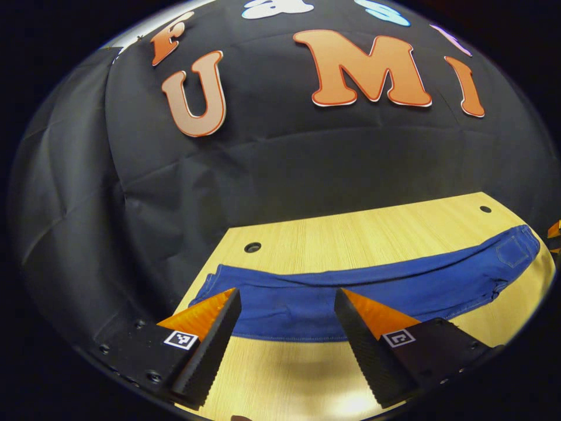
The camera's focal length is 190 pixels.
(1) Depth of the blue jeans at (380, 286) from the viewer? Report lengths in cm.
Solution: 31.2
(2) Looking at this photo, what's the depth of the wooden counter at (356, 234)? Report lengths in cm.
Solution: 51.9
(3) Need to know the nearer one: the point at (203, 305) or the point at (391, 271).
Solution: point at (203, 305)
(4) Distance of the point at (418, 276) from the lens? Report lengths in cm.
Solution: 29.6
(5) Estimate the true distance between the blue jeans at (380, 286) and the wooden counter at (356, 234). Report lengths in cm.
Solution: 23.0
